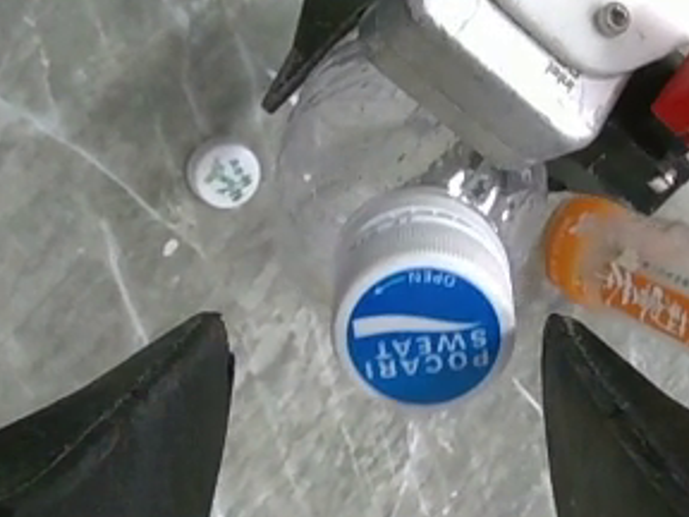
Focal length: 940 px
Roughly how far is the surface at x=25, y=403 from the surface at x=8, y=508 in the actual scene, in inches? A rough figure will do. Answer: 14 inches.
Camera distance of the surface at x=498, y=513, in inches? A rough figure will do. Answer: 22 inches.
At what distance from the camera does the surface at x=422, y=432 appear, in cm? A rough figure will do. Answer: 52 centimetres.
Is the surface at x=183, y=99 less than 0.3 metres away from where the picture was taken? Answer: No.
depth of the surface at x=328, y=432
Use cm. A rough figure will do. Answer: 49 centimetres.
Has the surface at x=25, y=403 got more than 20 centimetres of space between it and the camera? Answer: Yes.
